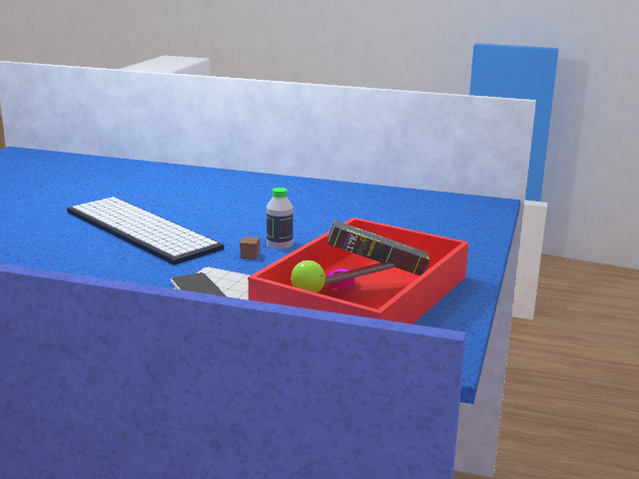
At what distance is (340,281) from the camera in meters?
1.582

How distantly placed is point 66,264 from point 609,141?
9.408 feet

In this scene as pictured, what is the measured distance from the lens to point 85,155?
246.0 cm

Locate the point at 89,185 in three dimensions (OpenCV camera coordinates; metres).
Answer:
(-0.606, -0.143, 2.185)

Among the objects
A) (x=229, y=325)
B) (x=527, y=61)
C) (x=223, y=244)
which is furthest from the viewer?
(x=527, y=61)

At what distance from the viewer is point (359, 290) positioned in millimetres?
1579

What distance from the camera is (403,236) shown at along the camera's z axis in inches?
66.65

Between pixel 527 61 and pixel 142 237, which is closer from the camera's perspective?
pixel 142 237

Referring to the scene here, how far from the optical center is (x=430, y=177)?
2.184 m

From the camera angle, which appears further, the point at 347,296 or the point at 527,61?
the point at 527,61

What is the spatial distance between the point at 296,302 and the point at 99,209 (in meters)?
0.746

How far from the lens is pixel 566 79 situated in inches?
149.71

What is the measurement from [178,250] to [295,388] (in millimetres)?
863

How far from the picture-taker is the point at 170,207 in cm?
203.0

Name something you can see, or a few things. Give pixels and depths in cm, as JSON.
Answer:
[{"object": "bottle", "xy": [280, 220], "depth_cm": 176.0}, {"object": "box", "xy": [377, 247], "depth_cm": 156.1}]

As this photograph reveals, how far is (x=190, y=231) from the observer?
182.8cm

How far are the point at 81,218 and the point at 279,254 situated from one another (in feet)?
1.664

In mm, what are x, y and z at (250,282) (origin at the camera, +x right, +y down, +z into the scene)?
(-121, 76, 1452)
